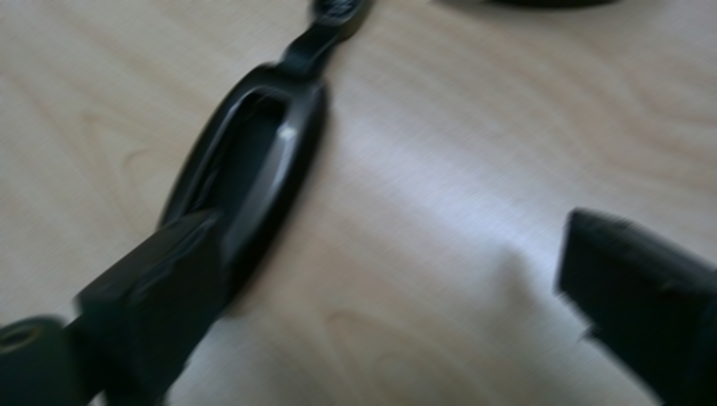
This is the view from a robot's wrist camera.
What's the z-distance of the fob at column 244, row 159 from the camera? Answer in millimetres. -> 119 mm.
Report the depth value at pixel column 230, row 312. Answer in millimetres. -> 122 mm.
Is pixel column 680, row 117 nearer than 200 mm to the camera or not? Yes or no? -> Yes.
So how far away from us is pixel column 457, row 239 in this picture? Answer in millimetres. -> 120 mm.
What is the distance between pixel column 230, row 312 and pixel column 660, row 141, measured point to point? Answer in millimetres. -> 153 mm.
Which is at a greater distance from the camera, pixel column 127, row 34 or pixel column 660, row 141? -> Pixel column 127, row 34.
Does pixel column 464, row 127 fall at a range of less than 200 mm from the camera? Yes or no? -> Yes.
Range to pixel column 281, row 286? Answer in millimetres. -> 122 mm.
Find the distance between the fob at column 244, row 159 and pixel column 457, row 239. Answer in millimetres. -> 74 mm.
